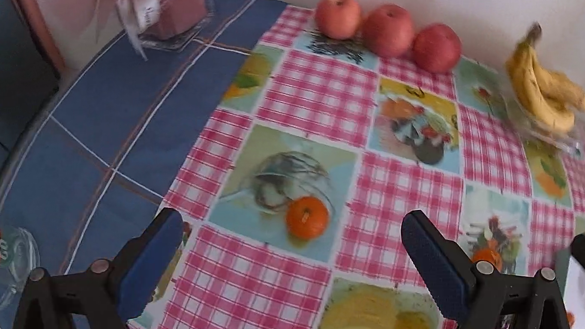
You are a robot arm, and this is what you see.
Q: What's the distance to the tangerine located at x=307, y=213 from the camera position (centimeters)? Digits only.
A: 20.7
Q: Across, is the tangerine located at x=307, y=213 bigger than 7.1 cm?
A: no
